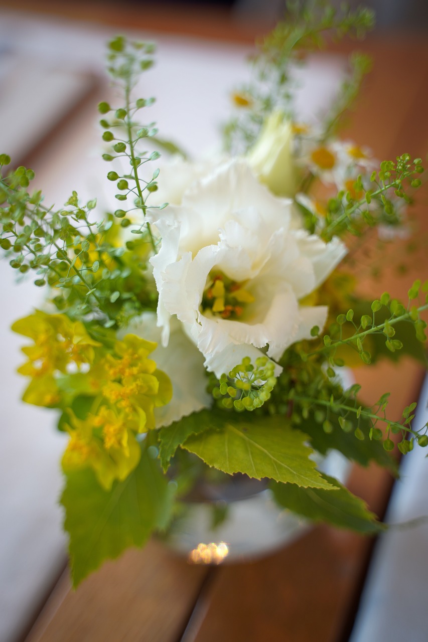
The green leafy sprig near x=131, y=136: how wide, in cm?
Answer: around 2.5 cm
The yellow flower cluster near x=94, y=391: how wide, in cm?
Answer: around 4.4 cm
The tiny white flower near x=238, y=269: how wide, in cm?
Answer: around 7.0 cm
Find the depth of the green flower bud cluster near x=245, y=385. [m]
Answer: around 0.279 m
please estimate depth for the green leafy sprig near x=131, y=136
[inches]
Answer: around 11.2 in
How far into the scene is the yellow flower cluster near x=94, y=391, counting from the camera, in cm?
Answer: around 32.0 cm
